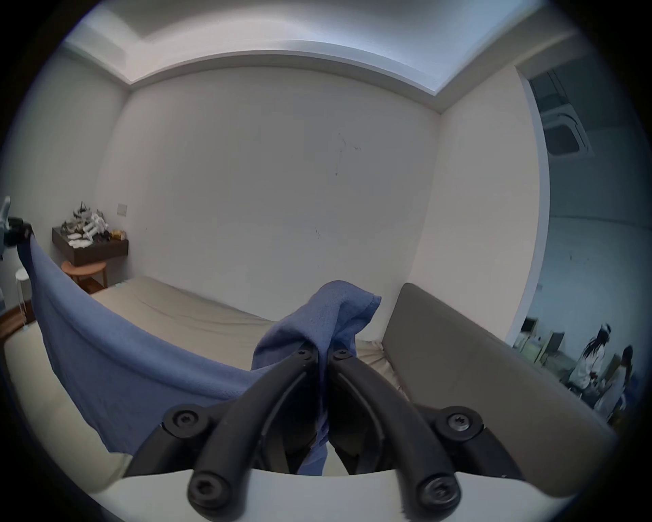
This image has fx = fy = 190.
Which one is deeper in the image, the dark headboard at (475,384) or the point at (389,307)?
point at (389,307)
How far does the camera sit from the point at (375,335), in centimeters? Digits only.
131.5
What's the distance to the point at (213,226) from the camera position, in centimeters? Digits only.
112.2
